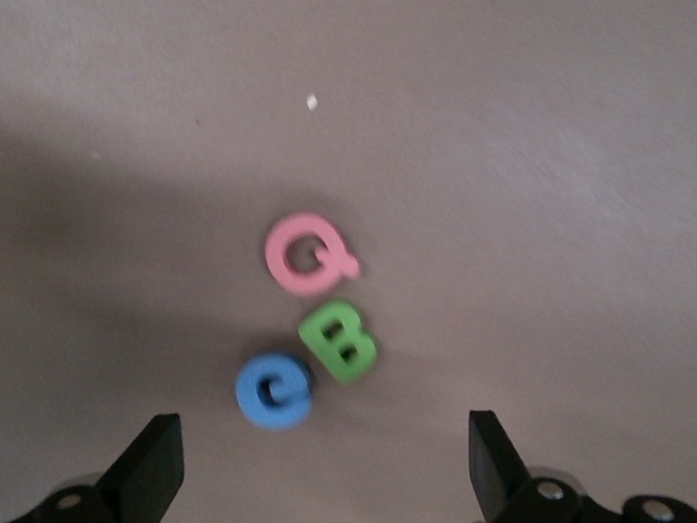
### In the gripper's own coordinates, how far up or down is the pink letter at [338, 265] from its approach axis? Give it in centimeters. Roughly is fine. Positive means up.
5

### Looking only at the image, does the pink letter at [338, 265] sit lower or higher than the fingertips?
higher

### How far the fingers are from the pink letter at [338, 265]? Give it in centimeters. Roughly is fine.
6

